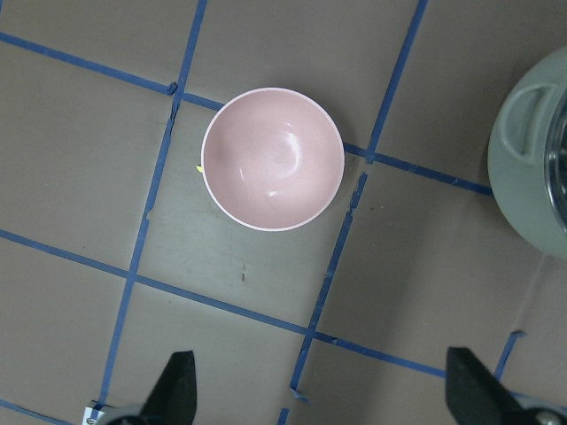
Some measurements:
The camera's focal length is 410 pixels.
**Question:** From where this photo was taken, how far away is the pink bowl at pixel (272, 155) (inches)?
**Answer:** The pink bowl at pixel (272, 155) is at a depth of 19.7 in.

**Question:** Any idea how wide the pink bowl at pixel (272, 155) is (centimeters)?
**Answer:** The pink bowl at pixel (272, 155) has a width of 15.5 cm.

